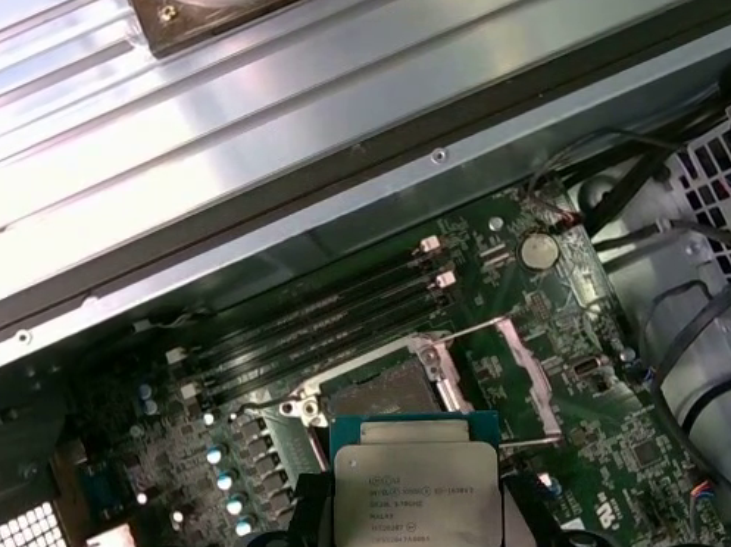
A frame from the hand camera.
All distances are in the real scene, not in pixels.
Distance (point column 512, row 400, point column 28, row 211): 30 cm
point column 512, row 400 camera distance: 31 cm
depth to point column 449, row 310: 32 cm
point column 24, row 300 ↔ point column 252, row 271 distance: 11 cm
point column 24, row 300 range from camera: 18 cm
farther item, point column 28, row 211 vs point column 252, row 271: point column 28, row 211
